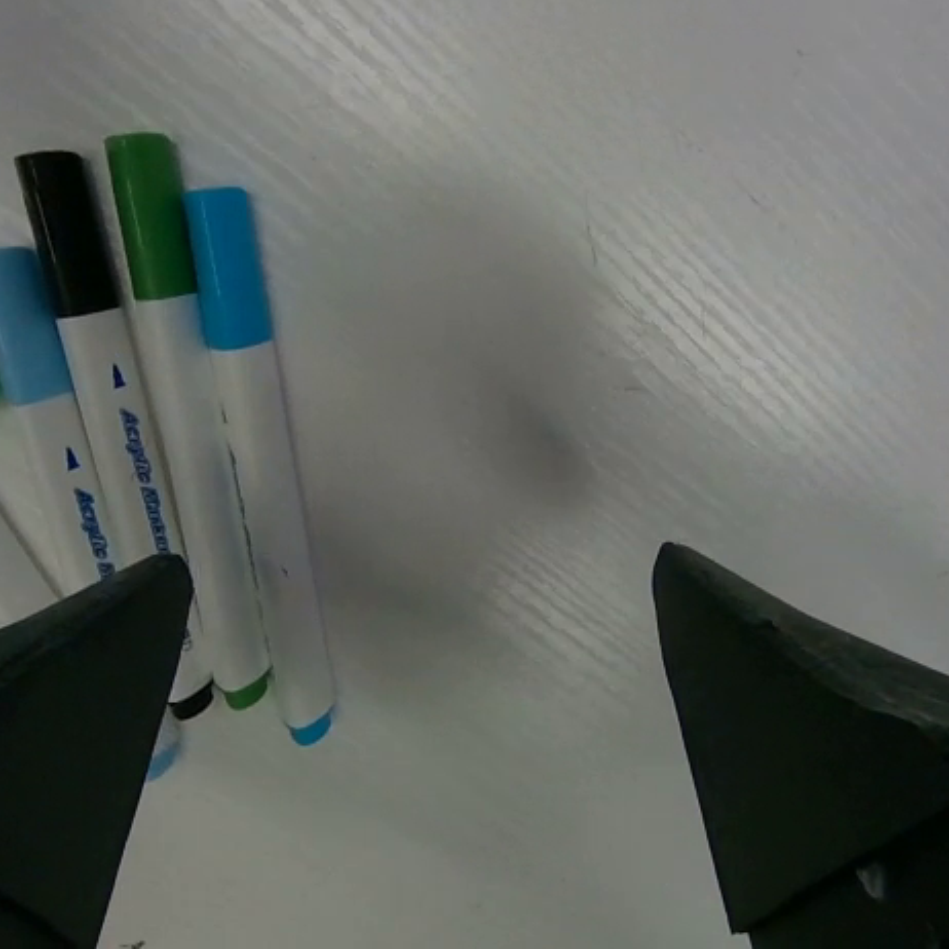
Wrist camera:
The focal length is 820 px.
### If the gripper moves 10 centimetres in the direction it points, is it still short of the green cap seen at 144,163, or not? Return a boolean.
false

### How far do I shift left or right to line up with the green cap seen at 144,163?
2.1 inches to the left

